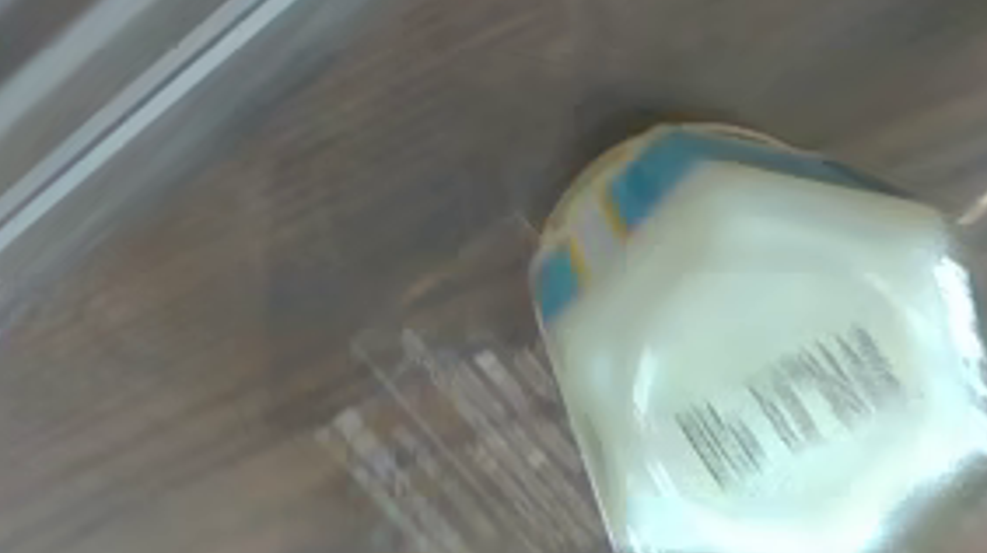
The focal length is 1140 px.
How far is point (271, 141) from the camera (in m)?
0.153
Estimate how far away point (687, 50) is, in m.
0.151
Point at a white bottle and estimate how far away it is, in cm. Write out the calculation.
Pixel: (750, 278)
Edges: (572, 413), (967, 293)
Span in pixels = sqrt((967 - 572)^2 + (413 - 293)^2) = 413 px
Real span: about 3.7 cm
Depth = focal length * real span / span in pixels = 1140 * 3.7 / 413 = 10.2 cm
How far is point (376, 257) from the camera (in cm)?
15.7
